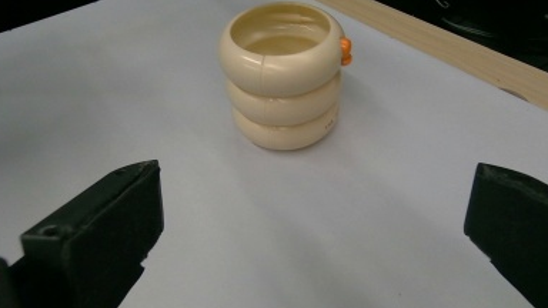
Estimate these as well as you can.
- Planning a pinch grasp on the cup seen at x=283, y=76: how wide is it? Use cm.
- 10.0 cm.
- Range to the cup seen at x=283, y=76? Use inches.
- 8.6 in.
